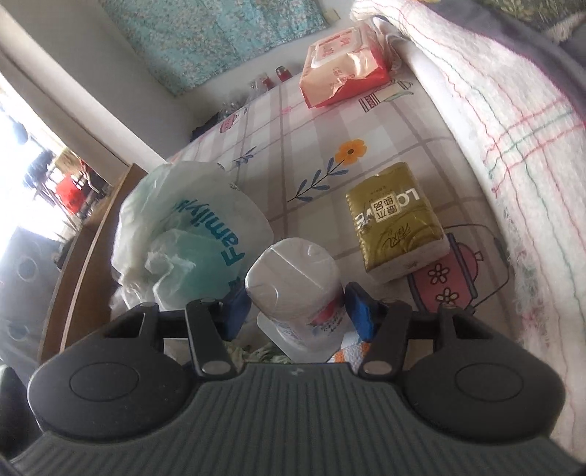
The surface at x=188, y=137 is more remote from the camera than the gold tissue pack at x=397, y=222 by 176.9 centimetres.
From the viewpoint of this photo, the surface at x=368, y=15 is 37.5 centimetres away.
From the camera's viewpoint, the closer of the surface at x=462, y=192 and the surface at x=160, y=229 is the surface at x=462, y=192.
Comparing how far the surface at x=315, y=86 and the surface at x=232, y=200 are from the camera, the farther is the surface at x=315, y=86.
